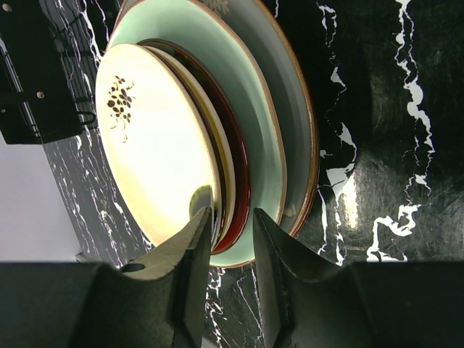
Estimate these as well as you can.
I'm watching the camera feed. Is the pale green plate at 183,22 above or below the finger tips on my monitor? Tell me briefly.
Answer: The pale green plate at 183,22 appears above the finger tips in the image.
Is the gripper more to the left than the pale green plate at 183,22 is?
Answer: No
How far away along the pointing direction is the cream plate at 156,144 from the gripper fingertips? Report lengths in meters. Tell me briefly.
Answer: 0.066 meters in the pointing direction.
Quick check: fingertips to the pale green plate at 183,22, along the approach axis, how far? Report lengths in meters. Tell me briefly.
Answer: Around 0.089 meters forward.
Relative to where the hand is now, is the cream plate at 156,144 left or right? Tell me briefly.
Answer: For the cream plate at 156,144, it's left.
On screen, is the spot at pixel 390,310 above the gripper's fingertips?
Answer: No.
